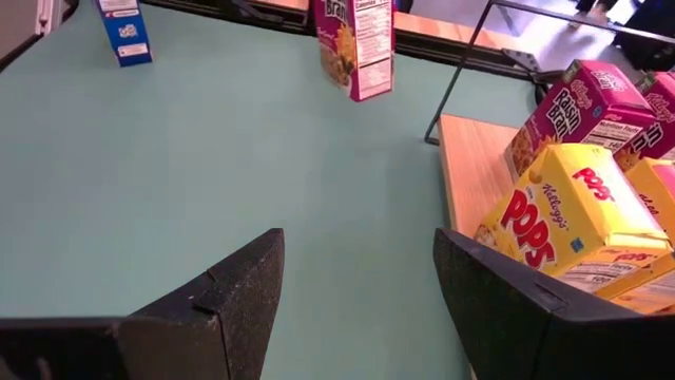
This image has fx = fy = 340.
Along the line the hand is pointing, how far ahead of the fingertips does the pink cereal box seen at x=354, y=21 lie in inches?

About 8.4 inches

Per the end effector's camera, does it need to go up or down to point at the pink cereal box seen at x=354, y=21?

Up

